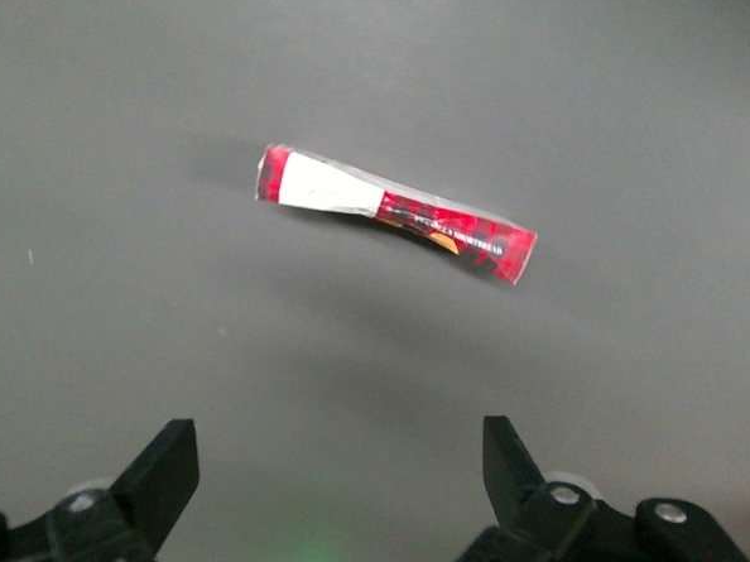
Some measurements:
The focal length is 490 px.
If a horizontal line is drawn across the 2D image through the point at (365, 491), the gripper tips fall above it.
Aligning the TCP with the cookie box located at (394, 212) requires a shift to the right.
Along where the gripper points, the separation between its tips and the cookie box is 0.203 meters.
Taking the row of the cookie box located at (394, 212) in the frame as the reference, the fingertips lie below it.
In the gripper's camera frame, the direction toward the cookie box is up.
